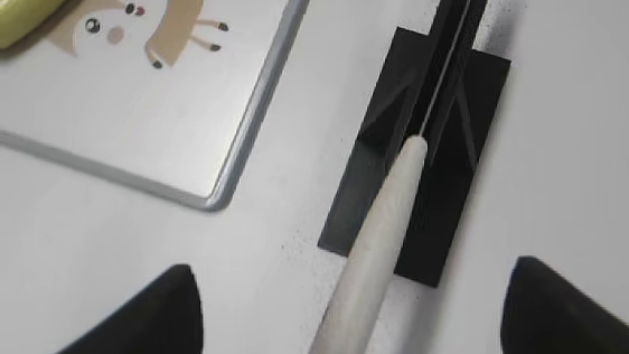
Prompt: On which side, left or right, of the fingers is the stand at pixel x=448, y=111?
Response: right

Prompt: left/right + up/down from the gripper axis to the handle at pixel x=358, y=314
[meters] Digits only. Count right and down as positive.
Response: 0.002, 0.044

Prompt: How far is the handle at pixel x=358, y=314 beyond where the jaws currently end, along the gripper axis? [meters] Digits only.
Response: 0.055

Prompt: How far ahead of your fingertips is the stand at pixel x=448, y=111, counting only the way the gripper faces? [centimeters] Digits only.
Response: 11.7

